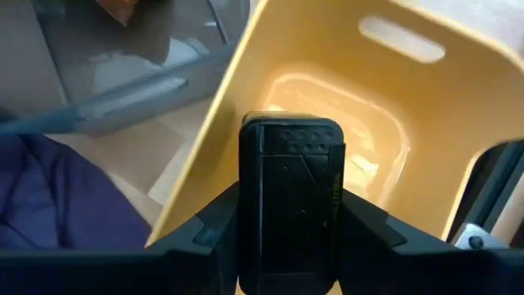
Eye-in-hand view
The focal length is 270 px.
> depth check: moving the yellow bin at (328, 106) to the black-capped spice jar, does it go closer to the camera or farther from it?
closer
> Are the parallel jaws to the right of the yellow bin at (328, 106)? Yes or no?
no
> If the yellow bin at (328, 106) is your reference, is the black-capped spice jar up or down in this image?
down
